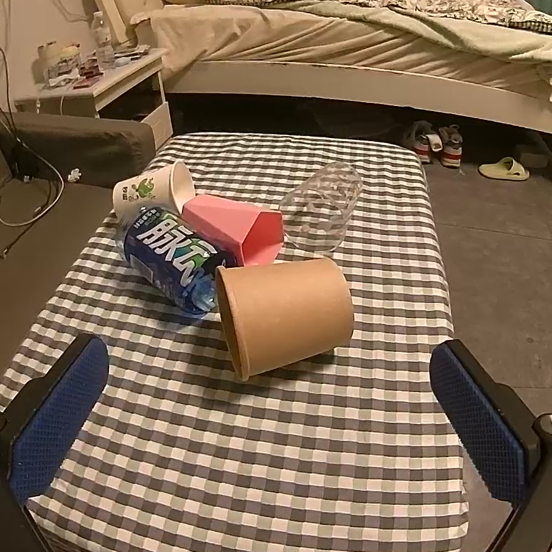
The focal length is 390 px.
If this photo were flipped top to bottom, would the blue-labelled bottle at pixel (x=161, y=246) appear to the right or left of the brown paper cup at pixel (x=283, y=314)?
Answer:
left
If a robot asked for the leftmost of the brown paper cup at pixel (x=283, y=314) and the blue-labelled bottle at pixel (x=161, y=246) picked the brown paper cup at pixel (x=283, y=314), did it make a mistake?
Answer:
yes
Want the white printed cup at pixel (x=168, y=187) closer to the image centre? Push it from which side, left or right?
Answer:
left
